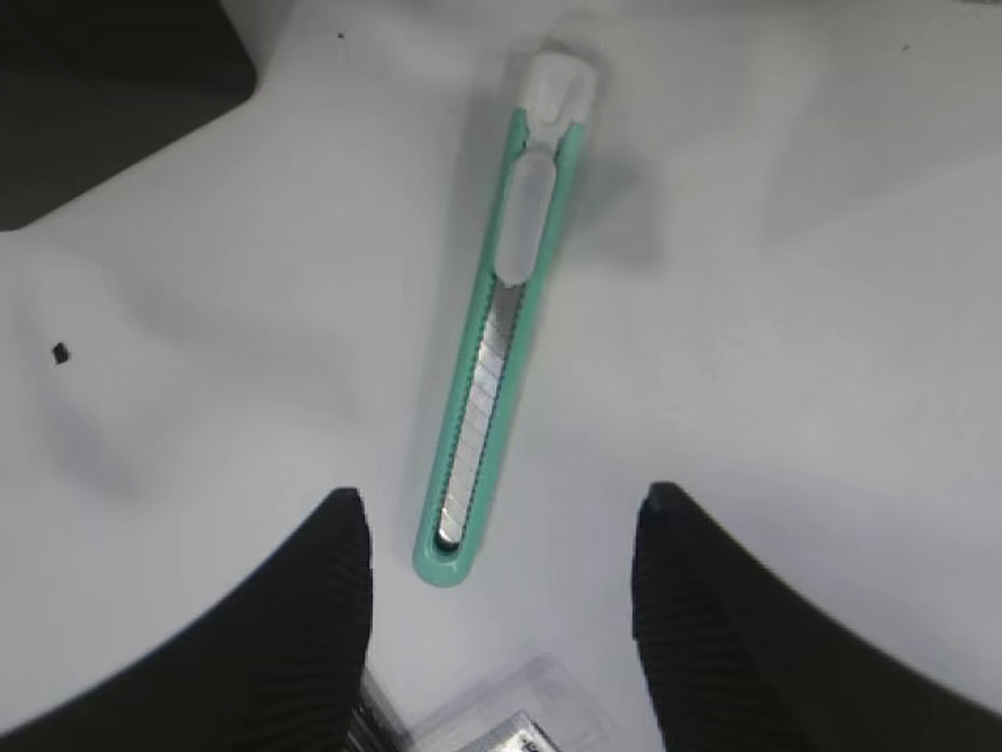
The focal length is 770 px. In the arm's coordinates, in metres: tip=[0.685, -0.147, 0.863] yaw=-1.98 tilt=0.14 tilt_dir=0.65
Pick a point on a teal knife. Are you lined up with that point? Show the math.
Teal knife: at (498, 329)
Spot straight below the gripper: (523, 362)
Offset right in the picture: about -0.006 m
Offset up in the picture: about 0.008 m
Picture right, in the arm's axes = (cos(yaw), sin(yaw)) = (cos(-1.98), sin(-1.98)) = (-0.398, -0.917)
Picture up, in the arm's axes = (-sin(yaw), cos(yaw)) = (0.917, -0.398)
Move = offset right * picture right + offset up * picture up = -0.006 * (-0.398, -0.917) + 0.008 * (0.917, -0.398) = (0.010, 0.002) m
Target = tip + move = (0.685, -0.147) + (0.010, 0.002) = (0.695, -0.145) m
Distance to move = sqrt(0.010^2 + 0.002^2) = 0.010 m
Lined up (within 0.02 m)? 0.010 < 0.02, so yes
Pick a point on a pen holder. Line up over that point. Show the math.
Pen holder: at (111, 93)
Spot straight below the gripper: (523, 362)
Offset right in the picture: about -0.069 m
Offset up in the picture: about 0.061 m
Picture right, in the arm's axes = (cos(yaw), sin(yaw)) = (cos(-1.98), sin(-1.98)) = (-0.398, -0.917)
Picture up, in the arm's axes = (-sin(yaw), cos(yaw)) = (0.917, -0.398)
Move = offset right * picture right + offset up * picture up = -0.069 * (-0.398, -0.917) + 0.061 * (0.917, -0.398) = (0.083, 0.039) m
Target = tip + move = (0.685, -0.147) + (0.083, 0.039) = (0.768, -0.108) m
Distance to move = sqrt(0.083^2 + 0.039^2) = 0.092 m
Already lined up (within 0.02 m)? 0.092 >= 0.02, so no
